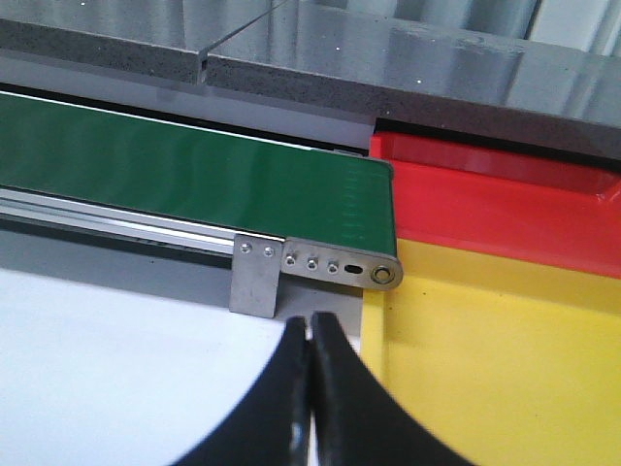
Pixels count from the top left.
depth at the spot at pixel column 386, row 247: 12.7 in
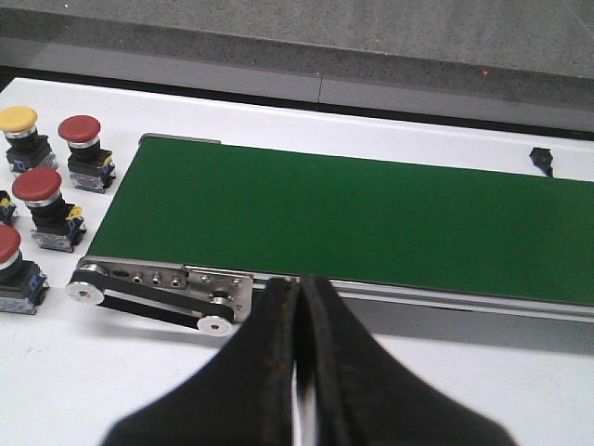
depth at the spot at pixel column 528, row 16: 27.0 in
